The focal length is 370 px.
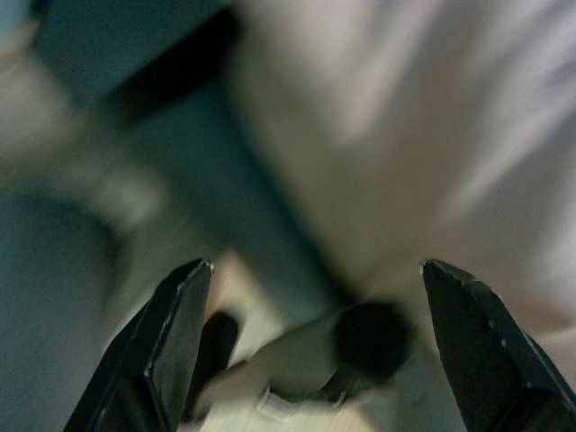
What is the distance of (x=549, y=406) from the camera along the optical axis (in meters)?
0.064

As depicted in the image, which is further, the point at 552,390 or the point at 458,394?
the point at 458,394

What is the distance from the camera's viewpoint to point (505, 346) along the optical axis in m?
0.072

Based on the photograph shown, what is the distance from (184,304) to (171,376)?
0.052 feet

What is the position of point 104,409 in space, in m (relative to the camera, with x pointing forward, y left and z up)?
(0.063, 0.032, -0.033)

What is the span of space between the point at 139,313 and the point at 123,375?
0.062ft

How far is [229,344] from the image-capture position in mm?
605

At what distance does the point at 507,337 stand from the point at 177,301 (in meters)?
0.071

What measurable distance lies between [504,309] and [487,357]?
0.012 metres

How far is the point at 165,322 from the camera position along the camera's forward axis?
77 mm

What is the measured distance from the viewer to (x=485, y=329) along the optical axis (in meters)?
0.078

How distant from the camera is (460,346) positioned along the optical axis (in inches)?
3.46

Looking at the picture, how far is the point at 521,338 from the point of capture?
7.4 centimetres

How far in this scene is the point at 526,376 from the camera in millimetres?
66

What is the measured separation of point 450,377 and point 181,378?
0.220 ft

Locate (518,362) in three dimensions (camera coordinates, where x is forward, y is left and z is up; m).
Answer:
(0.068, -0.043, -0.028)

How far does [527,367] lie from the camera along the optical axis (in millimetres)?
68

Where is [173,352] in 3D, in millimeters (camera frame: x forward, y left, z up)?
(78, 25, -29)
